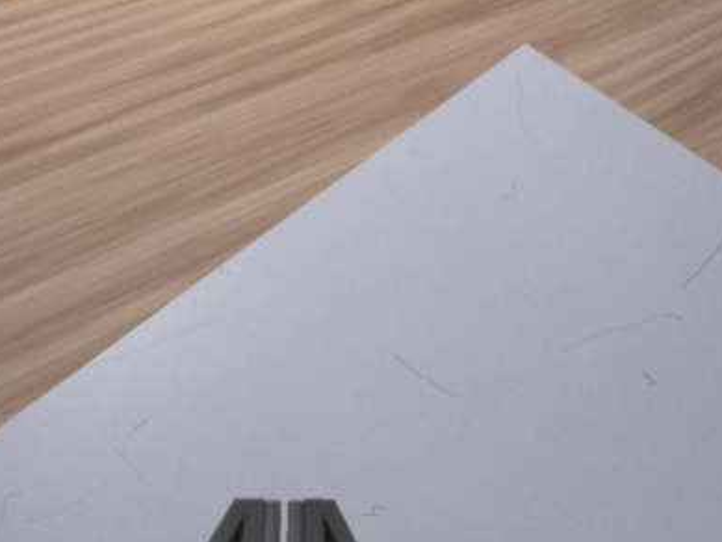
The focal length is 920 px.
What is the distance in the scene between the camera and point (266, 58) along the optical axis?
0.33m

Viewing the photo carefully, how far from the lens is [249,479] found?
22.7 centimetres

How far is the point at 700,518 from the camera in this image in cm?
25.0

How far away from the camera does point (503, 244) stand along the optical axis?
0.30m

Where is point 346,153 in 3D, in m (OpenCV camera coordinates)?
(-0.005, -0.039, 0.311)

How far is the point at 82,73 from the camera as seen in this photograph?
0.31m

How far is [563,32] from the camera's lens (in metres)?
0.38

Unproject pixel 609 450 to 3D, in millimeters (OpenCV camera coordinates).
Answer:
(70, 50, 258)

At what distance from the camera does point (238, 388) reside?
243mm

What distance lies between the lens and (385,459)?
0.786 feet

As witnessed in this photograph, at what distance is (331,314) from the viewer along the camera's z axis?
266mm
